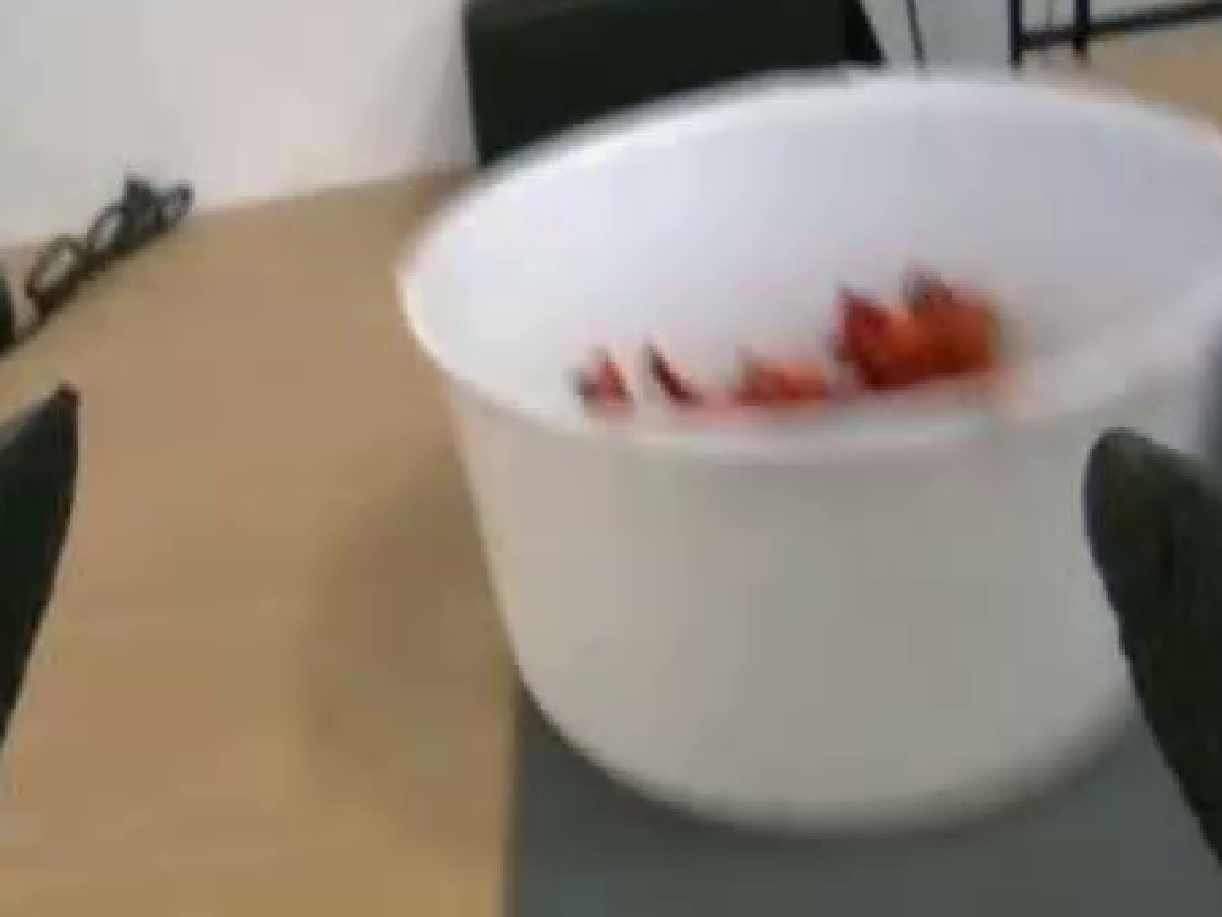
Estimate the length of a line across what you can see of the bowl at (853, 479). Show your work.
Physical size ≈ 21.5 cm
Opposite edges: (829, 78), (874, 823)
Apparent size = √((874 - 829)² + (823 - 78)²) = 746 px
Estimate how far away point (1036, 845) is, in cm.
31.5
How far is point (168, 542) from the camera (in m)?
0.52
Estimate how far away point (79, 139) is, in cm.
85.3
